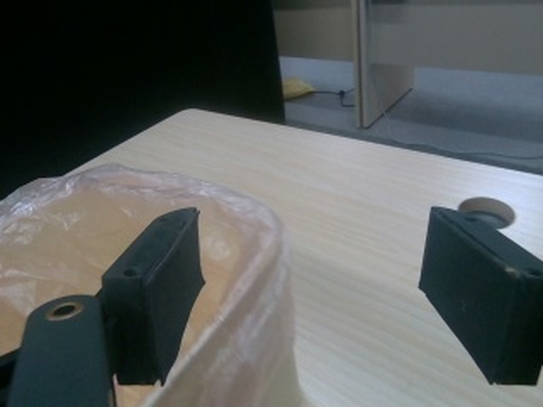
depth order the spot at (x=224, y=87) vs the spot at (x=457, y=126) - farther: the spot at (x=457, y=126)
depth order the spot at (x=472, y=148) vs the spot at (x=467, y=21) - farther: the spot at (x=472, y=148)
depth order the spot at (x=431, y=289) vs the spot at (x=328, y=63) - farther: the spot at (x=328, y=63)
